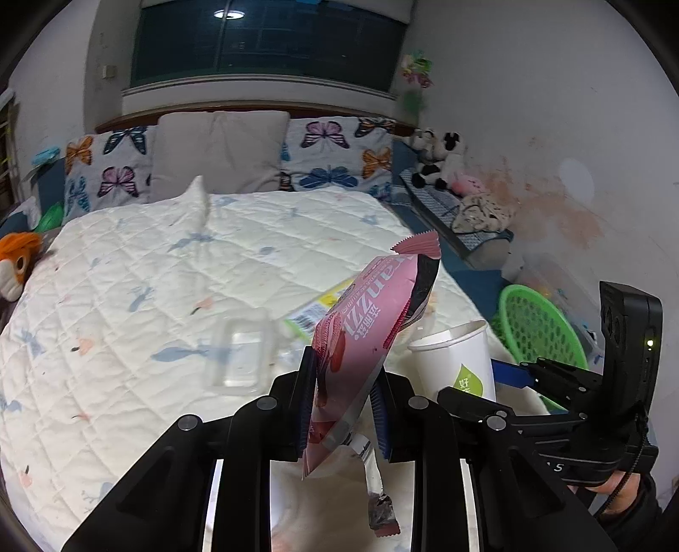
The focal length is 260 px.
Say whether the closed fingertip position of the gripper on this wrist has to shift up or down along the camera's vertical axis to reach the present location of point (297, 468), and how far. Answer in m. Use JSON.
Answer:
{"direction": "down", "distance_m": 0.114}

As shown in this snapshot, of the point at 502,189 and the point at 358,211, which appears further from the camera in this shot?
the point at 502,189

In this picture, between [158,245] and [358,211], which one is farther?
[358,211]

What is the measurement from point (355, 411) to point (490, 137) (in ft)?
4.761

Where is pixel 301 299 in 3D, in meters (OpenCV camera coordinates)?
(-0.046, 0.013, 0.318)

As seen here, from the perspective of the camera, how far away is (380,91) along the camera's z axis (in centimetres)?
161.8

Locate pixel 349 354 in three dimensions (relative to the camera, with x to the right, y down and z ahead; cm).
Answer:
(0.4, 2.5, 9.9)

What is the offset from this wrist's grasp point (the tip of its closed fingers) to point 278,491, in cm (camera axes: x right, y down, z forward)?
(-4.8, 12.7, 2.8)

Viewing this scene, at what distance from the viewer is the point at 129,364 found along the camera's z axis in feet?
0.663

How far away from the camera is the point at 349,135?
104.5cm

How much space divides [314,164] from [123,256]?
0.920 m

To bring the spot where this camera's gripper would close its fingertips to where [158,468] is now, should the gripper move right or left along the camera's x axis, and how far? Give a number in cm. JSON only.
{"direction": "left", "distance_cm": 4.9}

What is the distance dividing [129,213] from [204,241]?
23.6 cm

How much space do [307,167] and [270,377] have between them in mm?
1018

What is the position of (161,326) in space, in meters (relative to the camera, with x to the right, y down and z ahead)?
(-0.200, 0.043, 0.245)

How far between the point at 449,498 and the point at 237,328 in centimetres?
26.4

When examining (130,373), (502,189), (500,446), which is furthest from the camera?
(502,189)

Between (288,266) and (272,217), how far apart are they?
5.59 inches

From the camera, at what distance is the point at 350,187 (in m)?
1.149

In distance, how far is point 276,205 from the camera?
1.598 feet

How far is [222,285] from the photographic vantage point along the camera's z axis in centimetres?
30.8

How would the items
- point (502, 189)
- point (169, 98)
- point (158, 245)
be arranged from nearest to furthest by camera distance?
point (158, 245)
point (502, 189)
point (169, 98)

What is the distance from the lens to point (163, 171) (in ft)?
2.717

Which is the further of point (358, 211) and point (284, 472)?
point (358, 211)

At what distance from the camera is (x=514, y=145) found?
0.889 m

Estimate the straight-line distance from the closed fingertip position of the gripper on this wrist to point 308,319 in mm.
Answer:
100

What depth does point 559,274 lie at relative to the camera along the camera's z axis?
2.584ft
